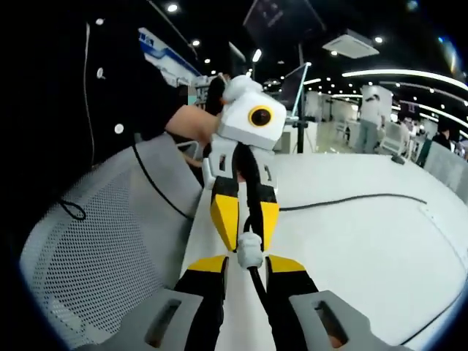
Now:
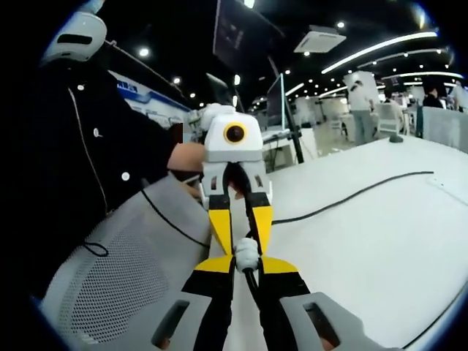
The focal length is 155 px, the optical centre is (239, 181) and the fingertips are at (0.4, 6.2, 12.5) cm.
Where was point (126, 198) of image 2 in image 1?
[115, 152]
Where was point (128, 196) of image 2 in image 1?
[117, 149]
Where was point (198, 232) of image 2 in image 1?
[184, 203]
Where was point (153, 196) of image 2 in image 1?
[144, 154]
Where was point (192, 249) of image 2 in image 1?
[175, 220]
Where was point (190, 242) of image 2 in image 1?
[174, 212]
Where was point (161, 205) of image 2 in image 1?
[150, 166]
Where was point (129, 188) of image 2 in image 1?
[120, 141]
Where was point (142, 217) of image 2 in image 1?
[129, 176]
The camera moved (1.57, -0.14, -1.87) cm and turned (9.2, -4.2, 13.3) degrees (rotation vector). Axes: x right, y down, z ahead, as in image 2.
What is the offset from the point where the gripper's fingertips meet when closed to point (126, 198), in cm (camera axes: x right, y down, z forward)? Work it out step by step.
Match in image 1: (115, 152)
Lens distortion: too large to triangulate
Depth ≈ 22.8 cm
Right of the camera ≈ -20.7 cm
Down from the camera ≈ 3.1 cm
From the fingertips = (right, down, depth) − fingertips = (-20.7, 3.1, 22.8) − (0.4, 6.2, 12.5) = (-21.1, -3.1, 10.3) cm
Between the fingers? no
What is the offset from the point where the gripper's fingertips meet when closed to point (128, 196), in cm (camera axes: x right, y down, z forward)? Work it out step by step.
Match in image 1: (117, 149)
Lens distortion: too large to triangulate
Depth ≈ 23.2 cm
Right of the camera ≈ -20.6 cm
Down from the camera ≈ 2.7 cm
From the fingertips = (right, down, depth) − fingertips = (-20.6, 2.7, 23.2) − (0.4, 6.2, 12.5) = (-21.0, -3.5, 10.7) cm
Between the fingers? no
